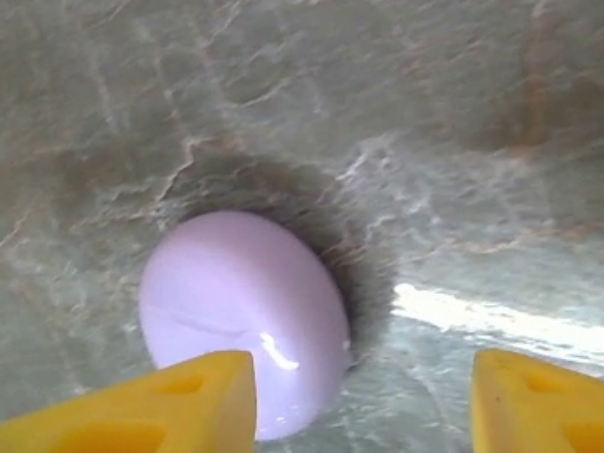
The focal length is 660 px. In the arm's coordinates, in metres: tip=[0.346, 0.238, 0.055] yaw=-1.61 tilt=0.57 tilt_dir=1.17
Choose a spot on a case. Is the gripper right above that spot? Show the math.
Case: pixel (245, 314)
Where the gripper would land: (462, 274)
Error right in the image ≈ -0.036 m
Error up in the image ≈ -0.008 m
Image right, in the arm's axes = (cos(yaw), sin(yaw)) = (cos(-1.61), sin(-1.61)) = (-0.039, -0.999)
Image up, in the arm's axes = (-sin(yaw), cos(yaw)) = (0.999, -0.039)
Move = error right × image right + error up × image up = -0.036 × (-0.039, -0.999) + (-0.008) × (0.999, -0.039) = (-0.007, 0.036) m
New position = tip + move = (0.346, 0.238) + (-0.007, 0.036) = (0.339, 0.274) m
Length of the move = √((-0.007)² + 0.036²) = 0.037 m
Lined up (within 0.02 m)? 0.037 ≥ 0.02, so no
